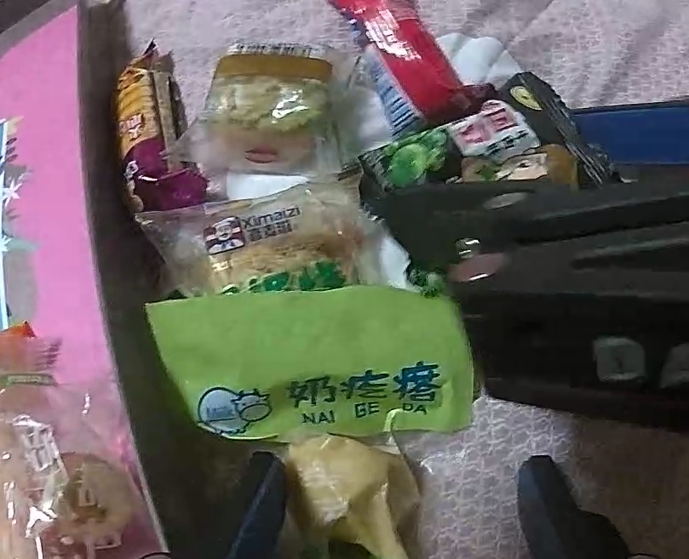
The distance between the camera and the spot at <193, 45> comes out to 196 mm.
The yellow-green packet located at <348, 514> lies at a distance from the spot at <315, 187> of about 87 mm.
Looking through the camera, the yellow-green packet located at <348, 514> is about 104 mm away.
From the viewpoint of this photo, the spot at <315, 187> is 147 mm away.
